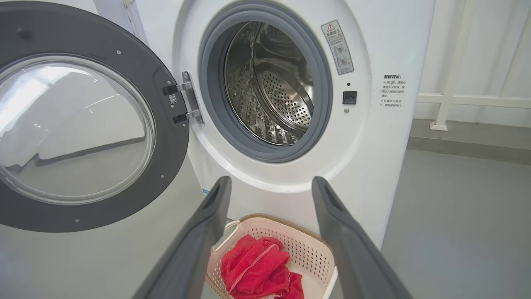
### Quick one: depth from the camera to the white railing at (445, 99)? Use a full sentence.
The white railing at (445, 99) has a depth from the camera of 33.2 inches.

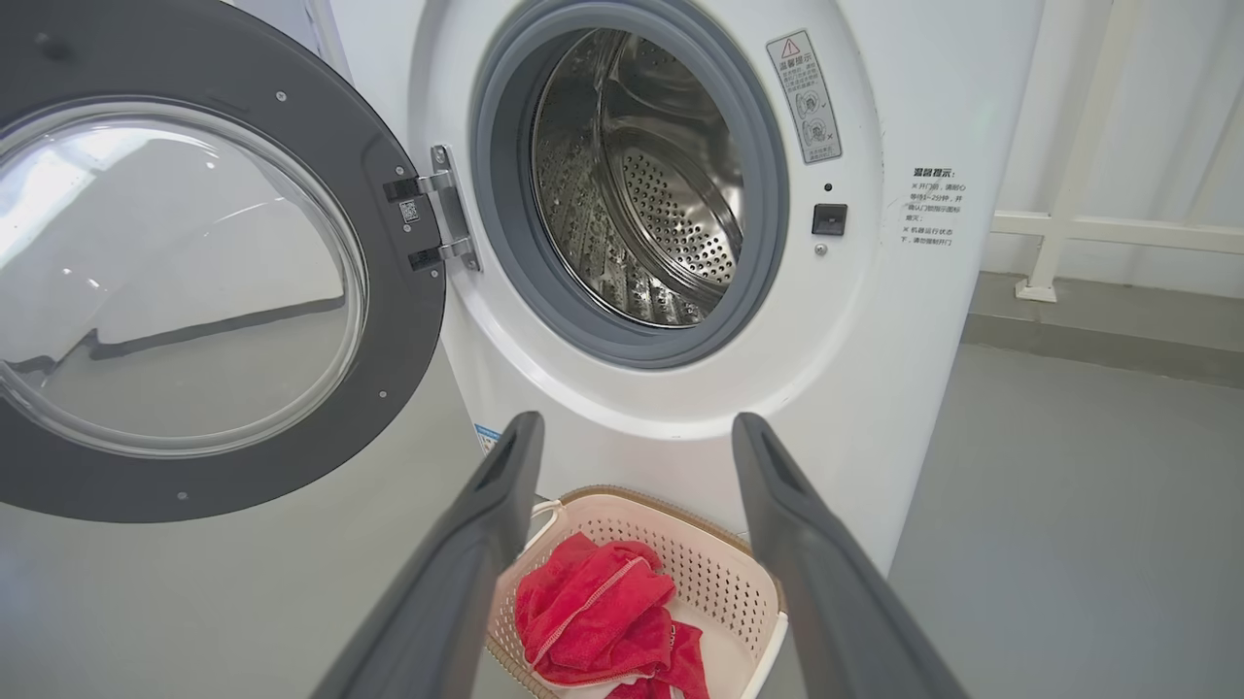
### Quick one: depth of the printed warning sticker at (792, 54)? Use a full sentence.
The printed warning sticker at (792, 54) has a depth from the camera of 11.4 inches.

